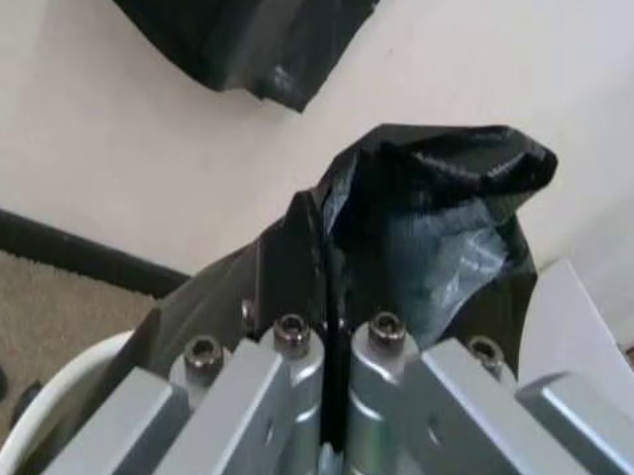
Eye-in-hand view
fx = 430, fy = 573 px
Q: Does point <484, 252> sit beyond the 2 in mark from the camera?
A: Yes
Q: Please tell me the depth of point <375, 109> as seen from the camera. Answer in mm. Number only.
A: 575
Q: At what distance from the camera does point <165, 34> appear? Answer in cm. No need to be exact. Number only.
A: 33
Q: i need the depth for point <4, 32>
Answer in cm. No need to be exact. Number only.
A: 37
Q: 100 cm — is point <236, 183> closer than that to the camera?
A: Yes
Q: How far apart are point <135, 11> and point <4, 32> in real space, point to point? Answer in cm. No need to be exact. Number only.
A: 16
